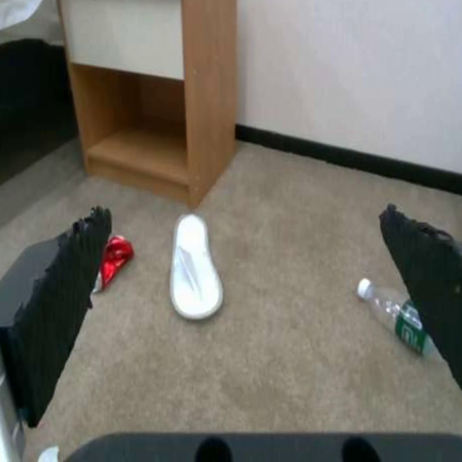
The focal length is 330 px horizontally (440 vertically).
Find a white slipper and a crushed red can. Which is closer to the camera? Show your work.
White slipper: pixel (196, 286), depth ≈ 67.4 cm
Crushed red can: pixel (118, 252), depth ≈ 74.9 cm
Compare the depths: 67.4 < 74.9
Closer: white slipper
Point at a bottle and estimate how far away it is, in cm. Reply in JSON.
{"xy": [395, 310], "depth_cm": 62.1}
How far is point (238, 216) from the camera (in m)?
0.893
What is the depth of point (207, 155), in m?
0.938
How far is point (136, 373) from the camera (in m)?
0.578
